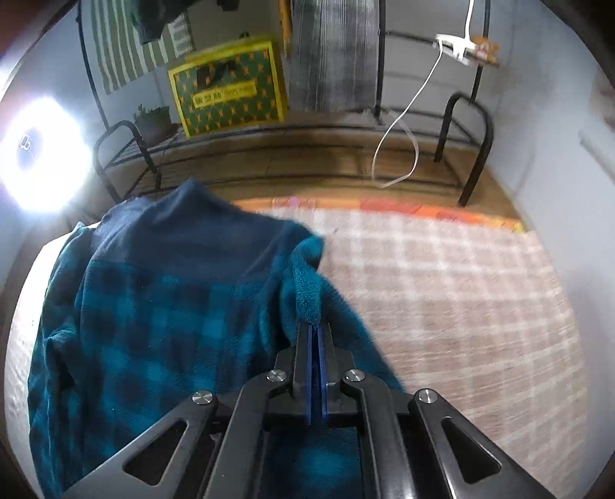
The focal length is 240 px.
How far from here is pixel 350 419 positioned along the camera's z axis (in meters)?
0.065

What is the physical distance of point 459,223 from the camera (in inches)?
10.55

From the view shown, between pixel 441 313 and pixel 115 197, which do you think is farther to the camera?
pixel 115 197

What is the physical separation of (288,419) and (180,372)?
0.486 feet

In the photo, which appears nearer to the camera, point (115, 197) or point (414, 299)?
point (414, 299)

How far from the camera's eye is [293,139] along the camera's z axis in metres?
0.981

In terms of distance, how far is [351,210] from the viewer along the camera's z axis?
27.7cm

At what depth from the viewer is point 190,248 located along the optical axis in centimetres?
22.5

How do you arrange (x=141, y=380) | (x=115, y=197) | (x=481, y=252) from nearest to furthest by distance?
(x=141, y=380), (x=481, y=252), (x=115, y=197)

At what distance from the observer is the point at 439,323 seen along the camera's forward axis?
19.4 centimetres

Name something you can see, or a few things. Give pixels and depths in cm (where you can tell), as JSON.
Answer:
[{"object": "bright lamp", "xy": [42, 154]}, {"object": "black metal rack", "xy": [465, 146]}, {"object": "small potted plant", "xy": [154, 121], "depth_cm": 64.1}, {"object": "hanging white cable", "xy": [408, 127]}, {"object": "beige checked cover", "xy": [461, 307], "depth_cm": 20.1}]

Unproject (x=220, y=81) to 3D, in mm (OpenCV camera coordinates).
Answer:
(-251, -516, 487)

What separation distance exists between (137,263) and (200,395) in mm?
204

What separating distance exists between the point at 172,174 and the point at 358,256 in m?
1.062

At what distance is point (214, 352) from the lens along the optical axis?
173 millimetres

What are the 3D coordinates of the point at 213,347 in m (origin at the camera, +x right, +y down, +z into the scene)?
(-0.078, 0.067, 0.175)

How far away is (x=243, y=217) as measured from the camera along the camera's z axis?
0.250m

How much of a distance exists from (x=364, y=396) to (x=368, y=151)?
104.1 centimetres
